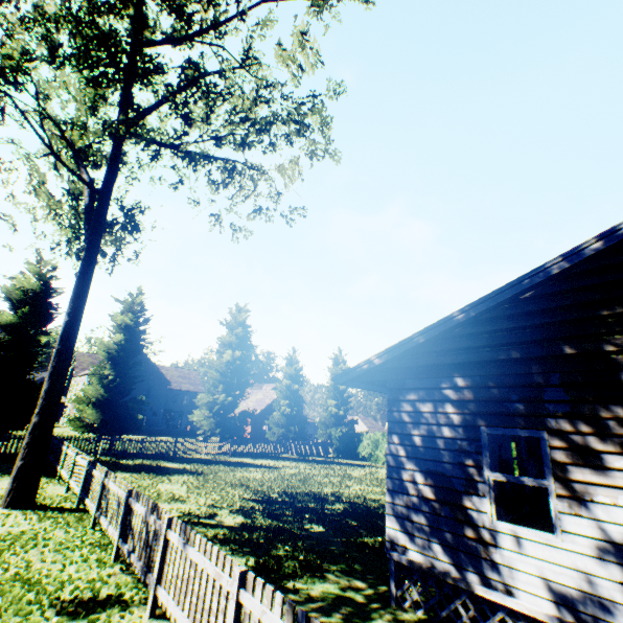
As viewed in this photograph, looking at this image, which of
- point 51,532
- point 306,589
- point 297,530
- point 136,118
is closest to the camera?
point 306,589

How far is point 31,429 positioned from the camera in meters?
10.8

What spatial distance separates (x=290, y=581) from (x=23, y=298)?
75.9ft

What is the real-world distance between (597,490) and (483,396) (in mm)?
1964

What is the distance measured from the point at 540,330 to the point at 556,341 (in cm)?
29

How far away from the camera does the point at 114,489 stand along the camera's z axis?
28.2 feet

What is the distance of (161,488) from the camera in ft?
48.4

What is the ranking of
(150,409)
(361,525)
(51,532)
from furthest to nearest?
(150,409), (361,525), (51,532)

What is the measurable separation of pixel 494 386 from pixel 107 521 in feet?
31.7

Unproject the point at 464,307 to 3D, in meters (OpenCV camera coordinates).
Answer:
(2.94, -0.07, 6.47)

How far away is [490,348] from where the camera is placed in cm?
650

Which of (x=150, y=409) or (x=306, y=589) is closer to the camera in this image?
(x=306, y=589)

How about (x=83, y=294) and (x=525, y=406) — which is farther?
(x=83, y=294)

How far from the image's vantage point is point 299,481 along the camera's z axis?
61.3 feet

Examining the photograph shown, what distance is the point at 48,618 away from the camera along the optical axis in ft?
17.0

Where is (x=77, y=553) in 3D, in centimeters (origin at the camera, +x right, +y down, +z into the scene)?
(-528, 547, 758)

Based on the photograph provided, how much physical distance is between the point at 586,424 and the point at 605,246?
2752 mm

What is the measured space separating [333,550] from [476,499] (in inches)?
197

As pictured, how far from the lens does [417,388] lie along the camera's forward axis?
741cm

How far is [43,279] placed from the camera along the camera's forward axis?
2183 centimetres

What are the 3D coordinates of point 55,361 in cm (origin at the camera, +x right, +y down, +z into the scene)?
(-883, 172, 1148)

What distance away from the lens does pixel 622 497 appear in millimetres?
4726

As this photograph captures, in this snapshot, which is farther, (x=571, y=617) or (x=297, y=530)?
(x=297, y=530)
